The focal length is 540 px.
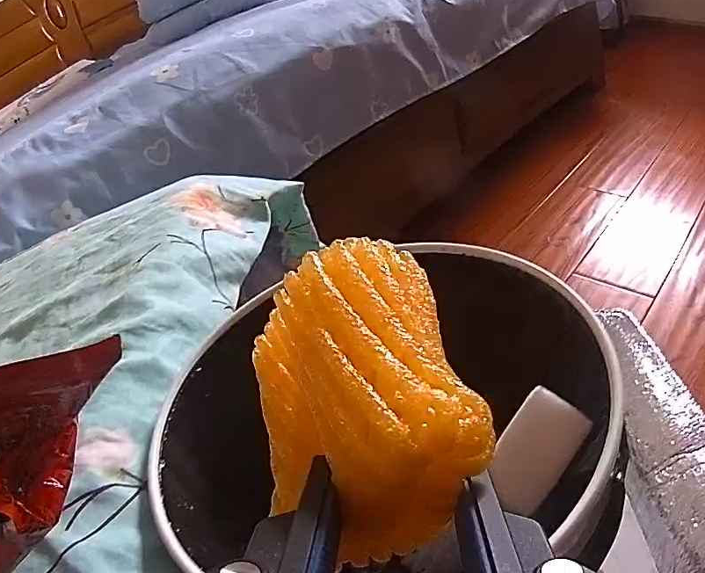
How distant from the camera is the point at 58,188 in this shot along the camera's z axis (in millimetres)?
606

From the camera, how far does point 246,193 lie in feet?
1.426

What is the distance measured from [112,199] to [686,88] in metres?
1.668

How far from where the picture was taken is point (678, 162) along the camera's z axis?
110.8 centimetres

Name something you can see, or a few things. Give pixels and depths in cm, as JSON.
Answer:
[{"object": "black-lined trash bin", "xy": [611, 477], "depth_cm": 15.6}]

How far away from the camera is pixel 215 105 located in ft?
2.352

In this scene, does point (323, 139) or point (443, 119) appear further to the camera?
point (443, 119)

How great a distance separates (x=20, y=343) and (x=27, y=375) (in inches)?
9.15

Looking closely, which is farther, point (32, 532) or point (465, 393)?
point (32, 532)

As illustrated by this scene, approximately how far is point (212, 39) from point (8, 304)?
0.601 metres

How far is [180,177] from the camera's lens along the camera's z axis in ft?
2.288

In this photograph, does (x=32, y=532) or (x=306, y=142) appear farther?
(x=306, y=142)

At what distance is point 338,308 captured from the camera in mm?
120

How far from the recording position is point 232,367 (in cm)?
27.6

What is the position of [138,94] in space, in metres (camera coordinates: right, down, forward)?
(-0.305, -0.275, 0.694)

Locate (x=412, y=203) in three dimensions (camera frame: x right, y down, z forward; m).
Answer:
(0.119, -0.168, 1.079)

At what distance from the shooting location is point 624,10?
1.893 meters

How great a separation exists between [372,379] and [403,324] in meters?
0.016
